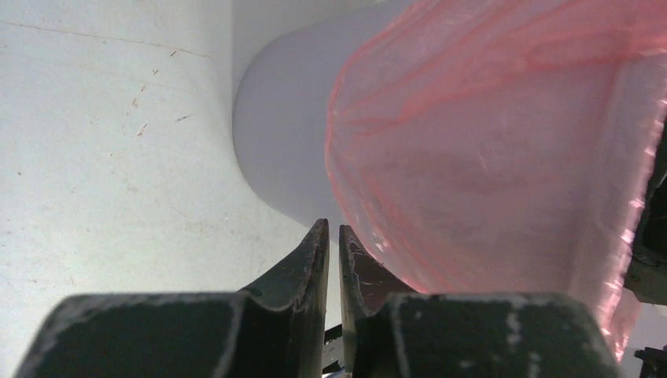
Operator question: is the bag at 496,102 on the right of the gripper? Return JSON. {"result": true}
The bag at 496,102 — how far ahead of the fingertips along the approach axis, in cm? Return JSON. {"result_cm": 2.6}
